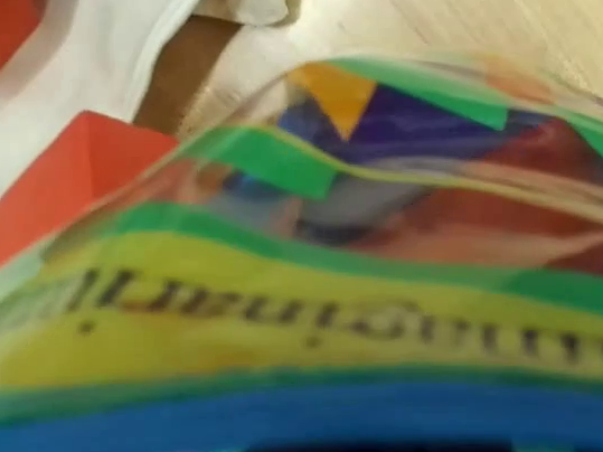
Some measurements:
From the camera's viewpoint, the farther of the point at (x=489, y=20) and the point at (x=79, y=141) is the point at (x=489, y=20).
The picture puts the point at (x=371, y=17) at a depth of 13.0 inches.
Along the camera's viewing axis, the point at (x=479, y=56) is 12.4 inches out.
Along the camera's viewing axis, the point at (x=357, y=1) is 13.0 inches out.
